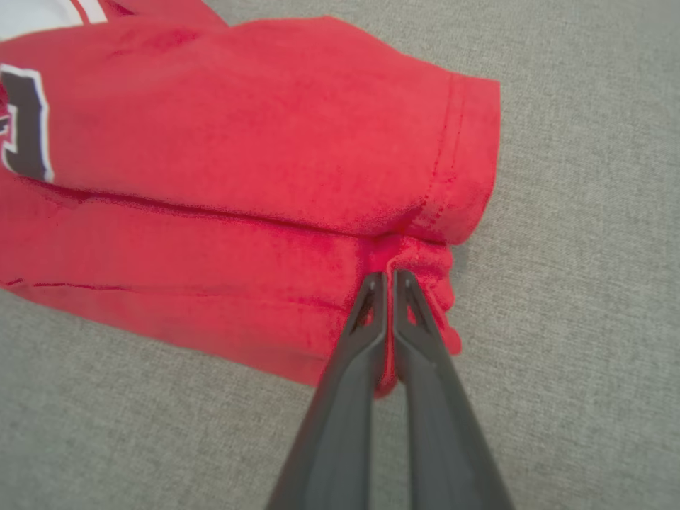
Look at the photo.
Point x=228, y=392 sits 5 in from the camera.
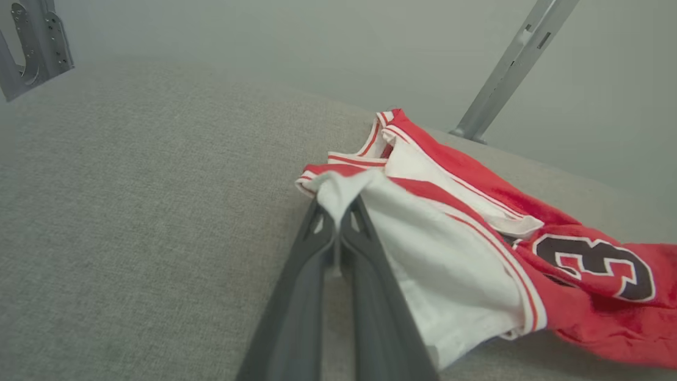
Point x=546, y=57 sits 25 in from the camera.
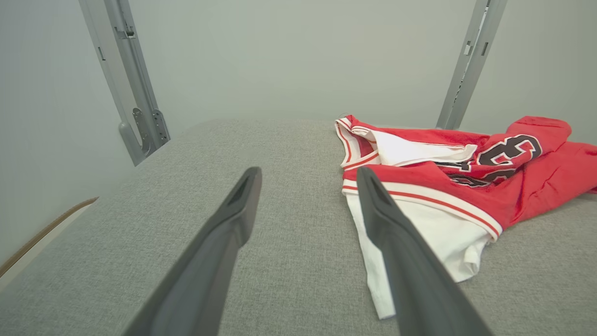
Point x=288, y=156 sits 14 in from the camera.
